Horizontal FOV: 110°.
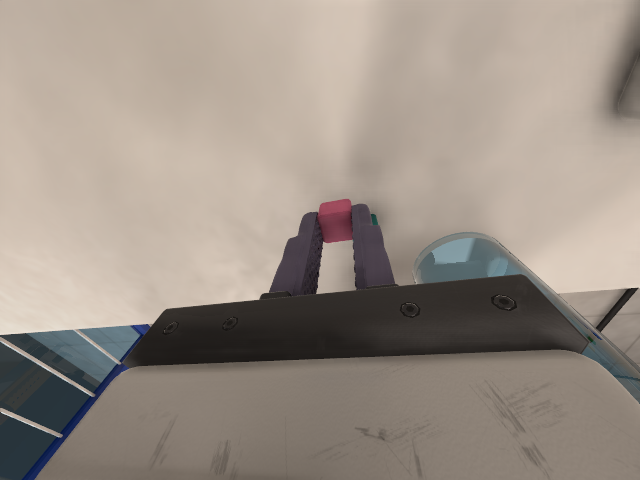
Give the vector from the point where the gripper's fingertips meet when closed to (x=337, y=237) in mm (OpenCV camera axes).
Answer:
(0, 11, -5)

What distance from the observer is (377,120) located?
15.4cm

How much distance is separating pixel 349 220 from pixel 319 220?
0.061 ft

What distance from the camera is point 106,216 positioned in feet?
0.722

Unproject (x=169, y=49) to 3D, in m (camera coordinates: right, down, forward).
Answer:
(-0.095, -0.120, 0.142)

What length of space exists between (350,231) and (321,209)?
0.93 inches

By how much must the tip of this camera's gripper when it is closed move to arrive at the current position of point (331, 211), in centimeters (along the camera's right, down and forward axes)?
(-0.4, -0.5, -1.1)

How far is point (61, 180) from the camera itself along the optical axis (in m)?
0.202

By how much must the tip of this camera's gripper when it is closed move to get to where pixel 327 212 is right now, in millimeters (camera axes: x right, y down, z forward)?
(-7, -5, -10)

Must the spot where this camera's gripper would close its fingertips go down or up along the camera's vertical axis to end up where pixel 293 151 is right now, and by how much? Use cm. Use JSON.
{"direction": "up", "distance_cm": 5.4}

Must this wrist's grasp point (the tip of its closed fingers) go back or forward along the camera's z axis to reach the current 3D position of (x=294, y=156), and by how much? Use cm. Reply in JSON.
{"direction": "forward", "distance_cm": 2.0}

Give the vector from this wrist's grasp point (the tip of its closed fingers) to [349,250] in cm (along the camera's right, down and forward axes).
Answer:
(1.7, 2.3, 6.5)

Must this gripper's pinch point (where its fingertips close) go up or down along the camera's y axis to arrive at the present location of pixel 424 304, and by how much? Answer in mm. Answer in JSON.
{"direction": "down", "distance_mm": 29}

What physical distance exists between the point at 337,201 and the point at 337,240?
26 millimetres

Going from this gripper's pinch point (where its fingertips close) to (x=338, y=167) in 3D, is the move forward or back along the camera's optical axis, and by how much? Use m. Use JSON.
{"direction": "forward", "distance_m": 0.022}

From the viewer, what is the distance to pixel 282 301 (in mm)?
69

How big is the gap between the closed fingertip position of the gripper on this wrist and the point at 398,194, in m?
0.064

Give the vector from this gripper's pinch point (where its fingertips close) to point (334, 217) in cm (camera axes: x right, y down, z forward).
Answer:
(-0.2, -0.1, -1.3)

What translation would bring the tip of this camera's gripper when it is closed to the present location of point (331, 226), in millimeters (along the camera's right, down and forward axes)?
(-4, 4, -9)

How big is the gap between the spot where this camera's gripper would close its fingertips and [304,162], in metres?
0.057
